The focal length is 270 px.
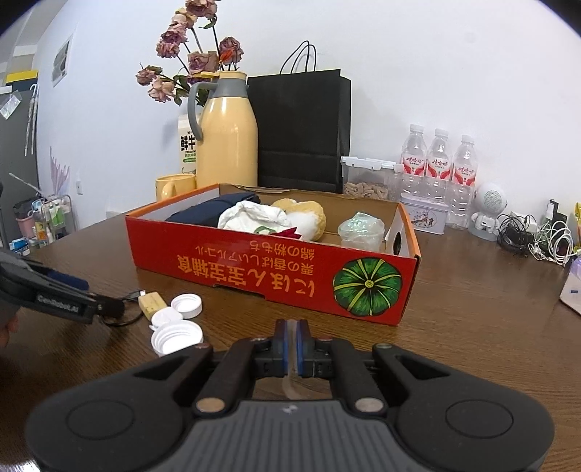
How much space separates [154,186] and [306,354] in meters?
1.093

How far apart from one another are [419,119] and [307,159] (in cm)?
29.7

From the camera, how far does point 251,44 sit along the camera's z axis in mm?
600

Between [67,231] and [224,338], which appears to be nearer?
[224,338]

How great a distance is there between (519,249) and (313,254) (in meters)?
0.524

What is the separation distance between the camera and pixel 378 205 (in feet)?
1.325

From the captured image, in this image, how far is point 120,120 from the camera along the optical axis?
0.920 meters

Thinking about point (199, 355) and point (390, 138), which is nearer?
point (199, 355)

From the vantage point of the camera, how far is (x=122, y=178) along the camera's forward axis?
103.8 cm

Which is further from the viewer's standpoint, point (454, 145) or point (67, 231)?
point (67, 231)

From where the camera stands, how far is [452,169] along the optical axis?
0.510 metres

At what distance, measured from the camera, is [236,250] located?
0.247 meters

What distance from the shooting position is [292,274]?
240mm

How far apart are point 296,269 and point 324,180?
15.48 inches

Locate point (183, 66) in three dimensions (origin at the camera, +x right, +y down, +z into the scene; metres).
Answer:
(-0.379, -0.688, 0.712)

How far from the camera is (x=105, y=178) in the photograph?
1.105 m

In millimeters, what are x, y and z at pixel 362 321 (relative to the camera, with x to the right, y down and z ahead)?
(66, 55, 240)

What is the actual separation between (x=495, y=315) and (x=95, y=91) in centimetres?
175.4

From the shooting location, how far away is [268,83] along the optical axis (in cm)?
54.8

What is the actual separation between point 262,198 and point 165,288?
0.811ft

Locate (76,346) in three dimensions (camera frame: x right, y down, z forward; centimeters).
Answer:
(-19.3, 7.6, 17.6)

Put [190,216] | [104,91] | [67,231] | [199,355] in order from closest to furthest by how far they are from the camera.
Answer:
[199,355]
[190,216]
[104,91]
[67,231]

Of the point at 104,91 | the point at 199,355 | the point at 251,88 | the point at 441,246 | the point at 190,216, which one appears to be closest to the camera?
the point at 199,355
